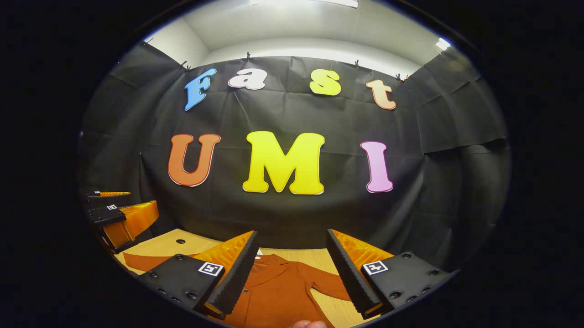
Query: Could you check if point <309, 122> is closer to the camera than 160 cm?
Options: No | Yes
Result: Yes
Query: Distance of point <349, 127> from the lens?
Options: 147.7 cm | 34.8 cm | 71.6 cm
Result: 71.6 cm
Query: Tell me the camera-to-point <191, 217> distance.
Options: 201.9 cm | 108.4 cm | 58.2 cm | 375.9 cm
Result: 58.2 cm
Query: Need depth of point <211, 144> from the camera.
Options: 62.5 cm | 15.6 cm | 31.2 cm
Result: 62.5 cm
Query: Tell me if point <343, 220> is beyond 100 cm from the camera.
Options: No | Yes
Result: No
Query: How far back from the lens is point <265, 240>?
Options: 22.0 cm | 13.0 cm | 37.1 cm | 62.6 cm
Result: 62.6 cm
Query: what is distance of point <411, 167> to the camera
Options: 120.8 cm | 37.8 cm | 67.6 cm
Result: 67.6 cm
